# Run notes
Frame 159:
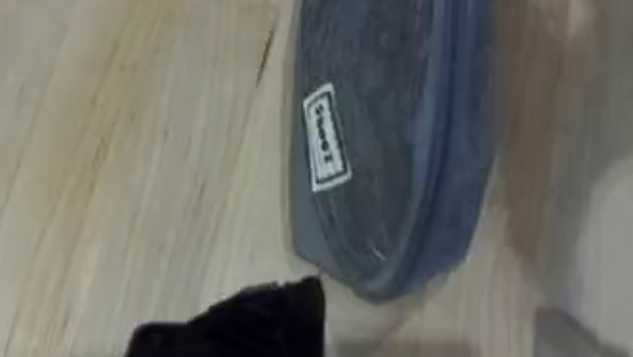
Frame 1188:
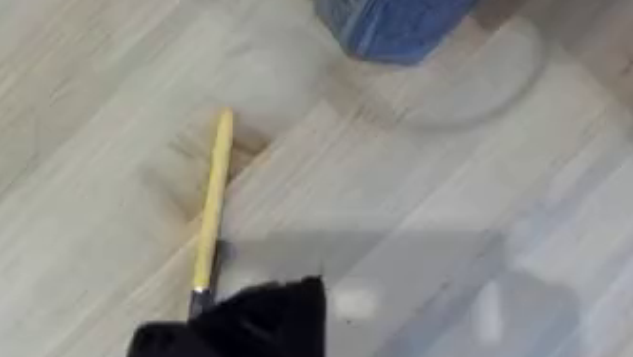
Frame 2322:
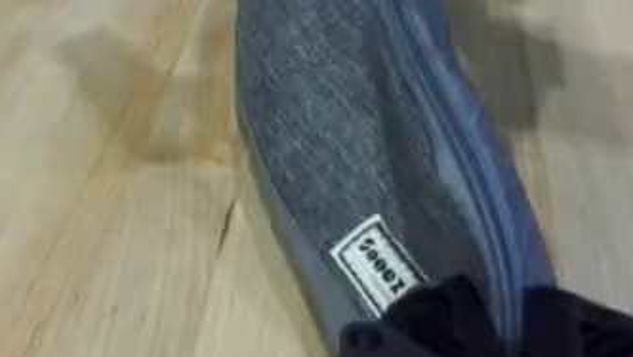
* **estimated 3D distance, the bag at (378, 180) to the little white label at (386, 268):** 3.0 cm
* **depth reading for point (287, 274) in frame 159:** 29.2 cm
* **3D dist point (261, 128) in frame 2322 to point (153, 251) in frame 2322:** 6.7 cm
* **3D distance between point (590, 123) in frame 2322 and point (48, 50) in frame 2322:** 27.9 cm
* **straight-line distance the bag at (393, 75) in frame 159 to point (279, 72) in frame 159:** 10.5 cm
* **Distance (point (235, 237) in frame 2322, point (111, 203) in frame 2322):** 5.8 cm
